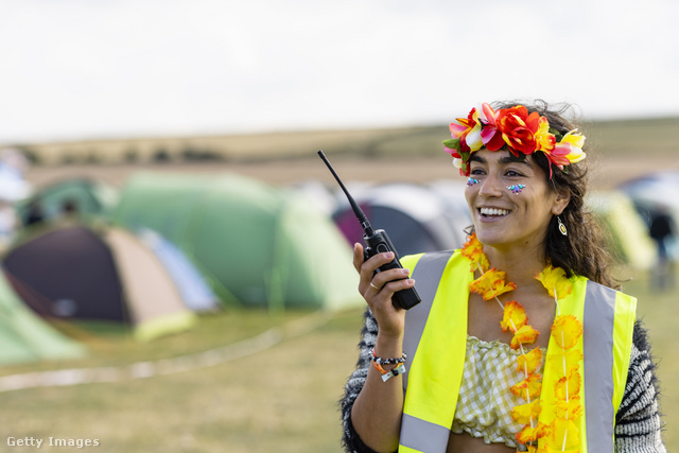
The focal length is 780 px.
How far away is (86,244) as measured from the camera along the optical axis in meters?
9.55

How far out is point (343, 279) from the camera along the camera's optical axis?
1224 cm

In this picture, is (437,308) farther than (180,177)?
No

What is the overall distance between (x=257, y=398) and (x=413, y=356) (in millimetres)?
5111

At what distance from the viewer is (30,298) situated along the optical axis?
372 inches

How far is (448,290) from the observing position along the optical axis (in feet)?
7.67

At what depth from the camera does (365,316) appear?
2.37 meters

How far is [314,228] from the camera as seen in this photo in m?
12.2

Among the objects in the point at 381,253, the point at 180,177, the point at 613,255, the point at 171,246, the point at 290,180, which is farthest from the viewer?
the point at 290,180

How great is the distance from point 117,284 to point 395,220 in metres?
5.71

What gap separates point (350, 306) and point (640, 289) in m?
6.35

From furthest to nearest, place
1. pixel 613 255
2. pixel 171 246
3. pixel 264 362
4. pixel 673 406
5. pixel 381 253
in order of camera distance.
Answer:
pixel 171 246 → pixel 264 362 → pixel 673 406 → pixel 613 255 → pixel 381 253

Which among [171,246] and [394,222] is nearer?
[171,246]

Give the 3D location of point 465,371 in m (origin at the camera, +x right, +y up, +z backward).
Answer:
(0.35, -0.41, -2.21)

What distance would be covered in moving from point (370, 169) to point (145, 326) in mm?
51328

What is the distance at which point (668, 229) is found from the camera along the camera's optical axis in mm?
15047

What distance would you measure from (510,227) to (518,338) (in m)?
0.31

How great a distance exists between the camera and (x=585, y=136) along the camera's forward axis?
253 centimetres

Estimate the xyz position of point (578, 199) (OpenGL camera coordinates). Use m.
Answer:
(0.73, 0.08, -2.39)

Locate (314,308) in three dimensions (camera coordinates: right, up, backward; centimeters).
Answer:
(-37, -120, -1154)

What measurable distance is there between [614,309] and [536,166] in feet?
1.51

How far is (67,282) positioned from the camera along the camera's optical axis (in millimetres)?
9500

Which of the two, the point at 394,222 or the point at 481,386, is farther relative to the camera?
the point at 394,222
